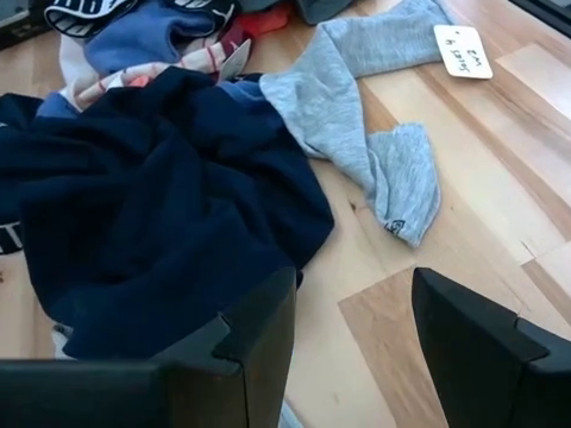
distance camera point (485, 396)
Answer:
That's 6.4 cm.
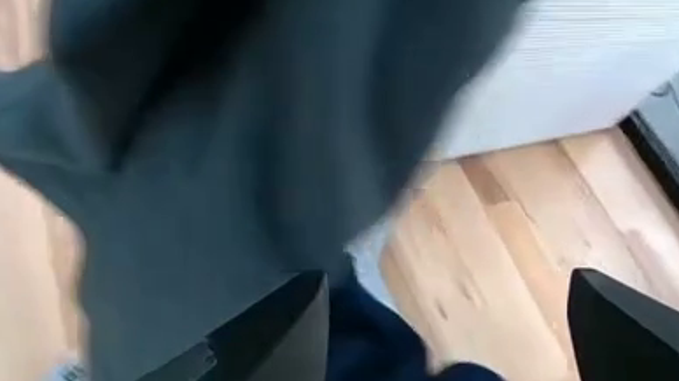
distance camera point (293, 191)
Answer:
That's 12.0 cm.
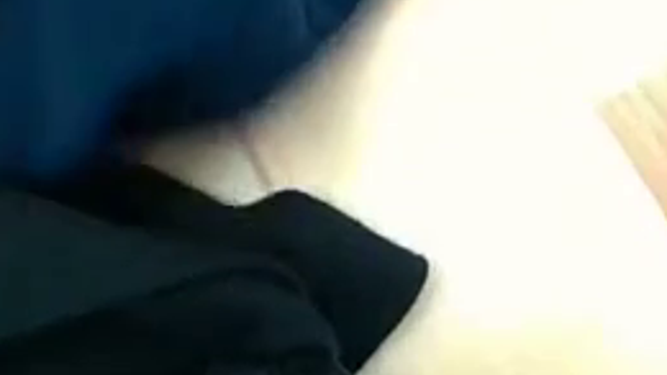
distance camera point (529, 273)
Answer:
That's 10.8 cm.
